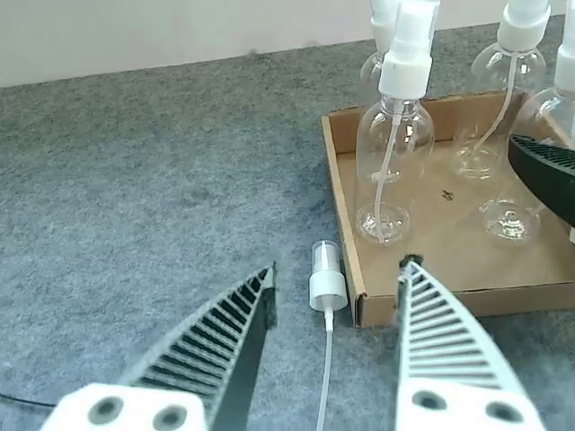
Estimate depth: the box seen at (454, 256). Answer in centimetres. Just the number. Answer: 26.1
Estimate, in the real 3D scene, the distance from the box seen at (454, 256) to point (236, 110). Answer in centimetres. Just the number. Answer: 23.4
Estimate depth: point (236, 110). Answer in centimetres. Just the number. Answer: 38.4
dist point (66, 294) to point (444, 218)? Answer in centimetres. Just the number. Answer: 26.4
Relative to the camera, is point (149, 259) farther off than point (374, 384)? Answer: Yes
